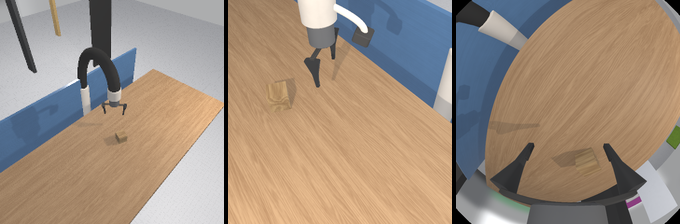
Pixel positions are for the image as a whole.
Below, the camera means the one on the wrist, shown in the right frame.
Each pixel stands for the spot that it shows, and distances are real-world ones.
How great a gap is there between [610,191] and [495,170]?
1.562 meters

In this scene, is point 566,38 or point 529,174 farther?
point 529,174

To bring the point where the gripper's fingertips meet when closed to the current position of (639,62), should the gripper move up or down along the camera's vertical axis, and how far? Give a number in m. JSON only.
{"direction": "up", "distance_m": 0.172}

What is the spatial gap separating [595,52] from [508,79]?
20.4 centimetres

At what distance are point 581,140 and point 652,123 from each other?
252 mm

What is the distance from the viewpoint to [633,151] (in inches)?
9.85

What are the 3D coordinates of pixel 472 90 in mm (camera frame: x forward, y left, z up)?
(241, 423, 97)

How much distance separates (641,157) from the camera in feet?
0.879

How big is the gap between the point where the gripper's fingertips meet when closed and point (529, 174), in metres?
0.307

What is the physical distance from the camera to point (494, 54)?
0.249 meters

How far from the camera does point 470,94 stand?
0.243m

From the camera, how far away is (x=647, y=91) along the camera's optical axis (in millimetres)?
182

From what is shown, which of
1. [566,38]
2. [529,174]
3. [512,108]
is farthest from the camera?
[529,174]

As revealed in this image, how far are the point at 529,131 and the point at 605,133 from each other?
0.647 feet

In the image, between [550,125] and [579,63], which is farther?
[550,125]

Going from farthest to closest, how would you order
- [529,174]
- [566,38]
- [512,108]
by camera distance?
[529,174] > [512,108] > [566,38]

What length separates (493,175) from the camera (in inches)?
13.34

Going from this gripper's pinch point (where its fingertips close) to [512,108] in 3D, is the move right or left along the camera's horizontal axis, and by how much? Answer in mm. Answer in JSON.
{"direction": "left", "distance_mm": 139}

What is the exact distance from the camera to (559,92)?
187mm

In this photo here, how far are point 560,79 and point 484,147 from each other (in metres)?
1.053

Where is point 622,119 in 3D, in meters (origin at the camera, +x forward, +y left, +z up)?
(0.207, -0.139, -0.019)

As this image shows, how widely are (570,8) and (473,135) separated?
2.668ft

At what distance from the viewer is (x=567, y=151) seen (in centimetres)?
23.9

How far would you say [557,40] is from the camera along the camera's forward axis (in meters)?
0.150

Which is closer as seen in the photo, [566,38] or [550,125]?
[566,38]

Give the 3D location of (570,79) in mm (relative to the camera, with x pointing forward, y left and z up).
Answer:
(178, -5, 66)

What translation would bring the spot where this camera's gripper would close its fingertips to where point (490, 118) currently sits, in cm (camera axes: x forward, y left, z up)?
(8.5, 23.4, 3.0)
